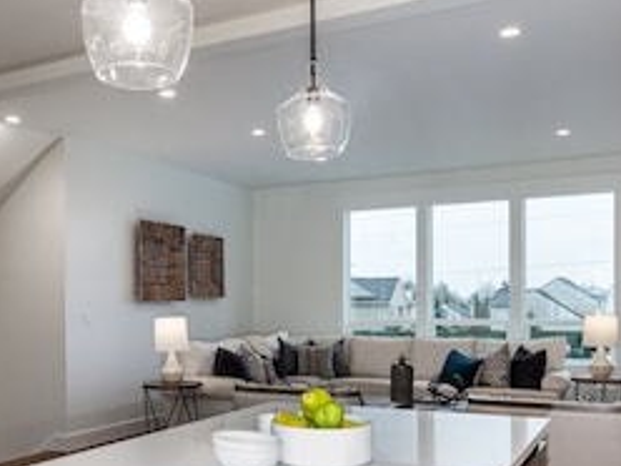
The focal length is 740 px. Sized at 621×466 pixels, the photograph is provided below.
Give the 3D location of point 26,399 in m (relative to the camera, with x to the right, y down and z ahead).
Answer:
(-2.41, 1.41, 5.91)

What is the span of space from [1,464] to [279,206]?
175 inches

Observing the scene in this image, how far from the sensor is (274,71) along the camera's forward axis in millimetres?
4555

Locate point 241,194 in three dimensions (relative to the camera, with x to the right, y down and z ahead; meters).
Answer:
(-0.84, -0.43, 8.68)

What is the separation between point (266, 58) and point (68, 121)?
6.74ft

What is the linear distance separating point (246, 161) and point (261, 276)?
195cm

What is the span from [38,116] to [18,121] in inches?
11.2

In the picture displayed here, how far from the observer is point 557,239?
7.58 metres

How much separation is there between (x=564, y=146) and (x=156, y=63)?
5.70m

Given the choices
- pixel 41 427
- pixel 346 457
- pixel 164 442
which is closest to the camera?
pixel 346 457

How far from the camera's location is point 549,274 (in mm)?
7589

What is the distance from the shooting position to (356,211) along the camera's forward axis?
8.46 metres

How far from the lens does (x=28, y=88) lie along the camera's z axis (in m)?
4.33

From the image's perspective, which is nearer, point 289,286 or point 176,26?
point 176,26

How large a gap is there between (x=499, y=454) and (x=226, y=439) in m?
0.73

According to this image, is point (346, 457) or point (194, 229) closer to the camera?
point (346, 457)

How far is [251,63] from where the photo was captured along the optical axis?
4388 mm

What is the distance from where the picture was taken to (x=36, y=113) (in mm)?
5363

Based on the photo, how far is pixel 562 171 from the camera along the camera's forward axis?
298 inches

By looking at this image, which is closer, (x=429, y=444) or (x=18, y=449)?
(x=429, y=444)

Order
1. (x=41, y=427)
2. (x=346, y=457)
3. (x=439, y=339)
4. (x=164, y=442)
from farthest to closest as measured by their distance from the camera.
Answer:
(x=439, y=339) > (x=41, y=427) > (x=164, y=442) > (x=346, y=457)

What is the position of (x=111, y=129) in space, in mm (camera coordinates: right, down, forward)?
(-1603, -811, 5853)

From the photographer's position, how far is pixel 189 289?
7449mm
